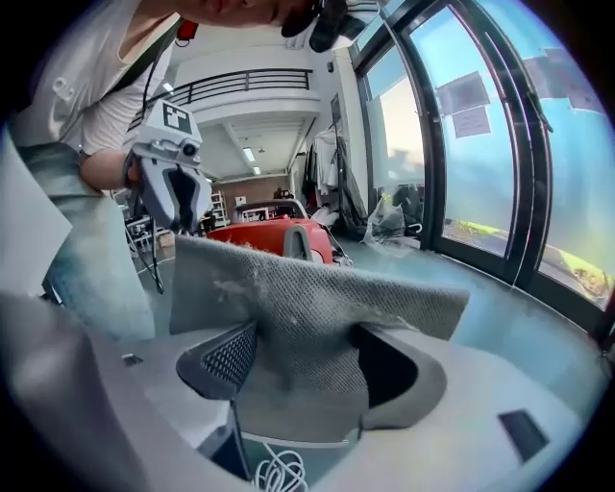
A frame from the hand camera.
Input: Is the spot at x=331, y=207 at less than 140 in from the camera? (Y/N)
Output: Y
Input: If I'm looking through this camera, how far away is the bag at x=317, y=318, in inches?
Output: 3.2 in
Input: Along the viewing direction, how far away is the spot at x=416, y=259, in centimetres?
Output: 100.9 cm
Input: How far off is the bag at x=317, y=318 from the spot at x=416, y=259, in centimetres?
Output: 128.4 cm
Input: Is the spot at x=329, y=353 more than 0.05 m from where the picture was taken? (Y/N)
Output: Y
